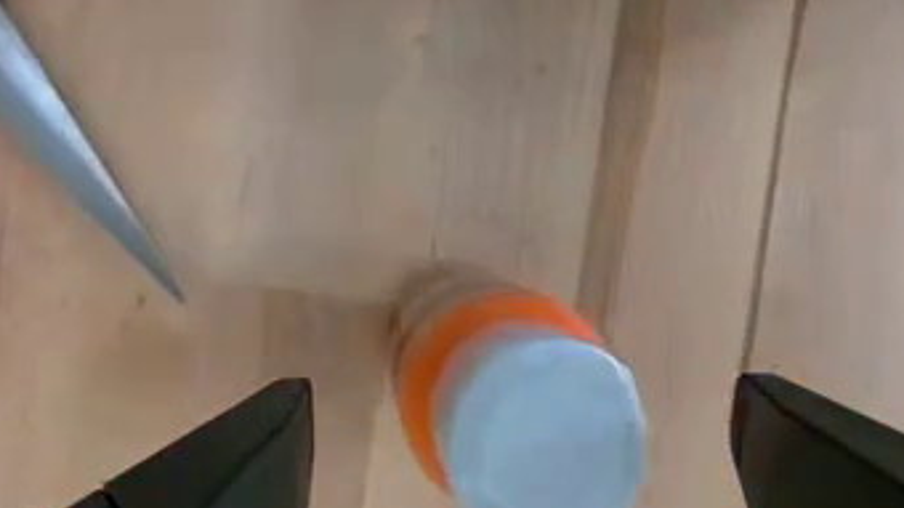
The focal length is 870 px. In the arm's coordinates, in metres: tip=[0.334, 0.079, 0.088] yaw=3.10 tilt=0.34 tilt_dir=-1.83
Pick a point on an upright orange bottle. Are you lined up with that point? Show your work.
Upright orange bottle: pixel (514, 413)
Spot straight below the gripper: (542, 426)
Offset right in the image: about -0.004 m
Offset up in the image: about 0.003 m
Image right, in the arm's axes = (cos(yaw), sin(yaw)) = (cos(3.10), sin(3.10)) = (-0.999, 0.042)
Image up, in the arm's axes = (-sin(yaw), cos(yaw)) = (-0.042, -0.999)
Move = offset right * image right + offset up * image up = -0.004 * (-0.999, 0.042) + 0.003 * (-0.042, -0.999) = (0.004, -0.003) m
Goal = tip + move = (0.334, 0.079) + (0.004, -0.003) = (0.338, 0.076) m
Length of the move = sqrt(0.004^2 + (-0.003)^2) = 0.005 m
Lined up (within 0.02 m)? 0.005 < 0.02, so yes
